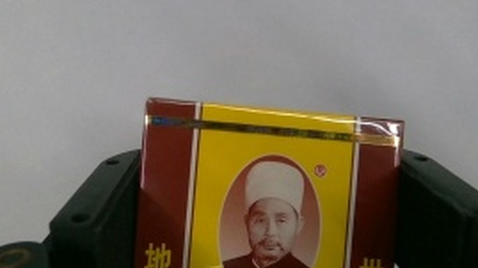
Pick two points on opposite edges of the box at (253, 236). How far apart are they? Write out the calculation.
Actual size ≈ 5.4 cm
Opposite edges: (138, 228), (391, 246)
Apparent size = √((391 − 138)² + (246 − 228)²) = 254 px
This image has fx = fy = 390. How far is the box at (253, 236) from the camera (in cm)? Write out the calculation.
Distance from the camera = focal length × actual size ÷ apparent size = 390 × 5.4 ÷ 254 = 8.3 cm
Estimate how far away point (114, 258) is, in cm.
7.2
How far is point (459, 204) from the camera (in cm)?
6.8
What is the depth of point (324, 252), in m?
0.082
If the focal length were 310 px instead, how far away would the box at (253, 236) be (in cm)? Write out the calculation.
Distance from the camera = focal length × actual size ÷ apparent size = 310 × 5.4 ÷ 254 = 6.6 cm
